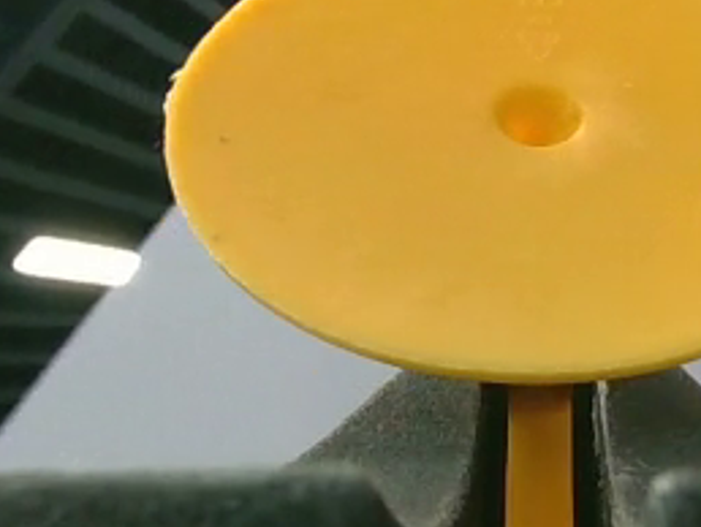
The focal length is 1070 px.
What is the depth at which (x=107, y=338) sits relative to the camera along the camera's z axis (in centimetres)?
79.0

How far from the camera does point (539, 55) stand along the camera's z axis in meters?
0.113

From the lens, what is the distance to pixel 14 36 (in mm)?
2449

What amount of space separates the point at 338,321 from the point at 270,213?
0.047 feet

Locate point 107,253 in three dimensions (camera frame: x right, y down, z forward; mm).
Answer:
(-690, -35, 3288)

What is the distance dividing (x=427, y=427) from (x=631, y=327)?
0.064 ft

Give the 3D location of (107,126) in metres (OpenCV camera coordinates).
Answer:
(-0.620, -0.362, 2.909)

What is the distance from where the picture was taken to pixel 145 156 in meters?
3.109

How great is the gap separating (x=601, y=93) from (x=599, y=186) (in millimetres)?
13

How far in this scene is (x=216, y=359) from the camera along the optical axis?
75.9cm

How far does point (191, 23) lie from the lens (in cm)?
285.2

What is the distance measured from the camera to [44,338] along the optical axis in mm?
3422

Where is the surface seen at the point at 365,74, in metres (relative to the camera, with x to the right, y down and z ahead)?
(0.002, -0.020, 0.114)

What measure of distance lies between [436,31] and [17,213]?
2.900 m

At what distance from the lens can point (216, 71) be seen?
116mm

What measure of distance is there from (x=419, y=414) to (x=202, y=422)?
68.2 centimetres

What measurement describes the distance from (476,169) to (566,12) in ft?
0.083

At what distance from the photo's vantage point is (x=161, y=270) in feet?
2.555
